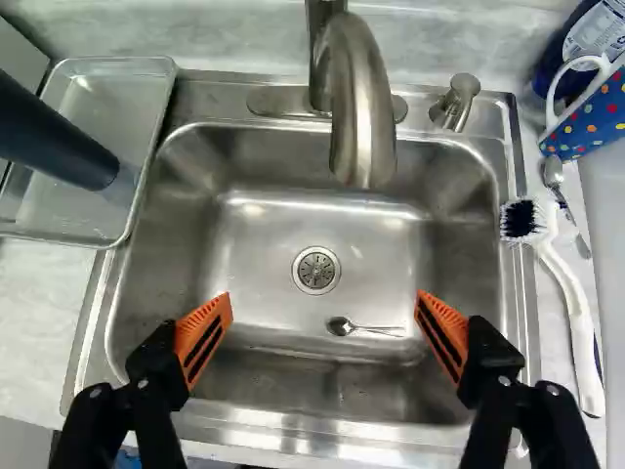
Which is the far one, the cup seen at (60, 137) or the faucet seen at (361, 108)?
cup
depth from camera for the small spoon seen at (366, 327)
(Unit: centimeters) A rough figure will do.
51
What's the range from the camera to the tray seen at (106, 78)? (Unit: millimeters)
401
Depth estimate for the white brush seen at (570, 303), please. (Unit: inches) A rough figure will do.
12
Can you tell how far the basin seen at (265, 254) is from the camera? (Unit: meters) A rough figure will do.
0.55
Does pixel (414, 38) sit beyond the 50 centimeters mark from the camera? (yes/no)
no
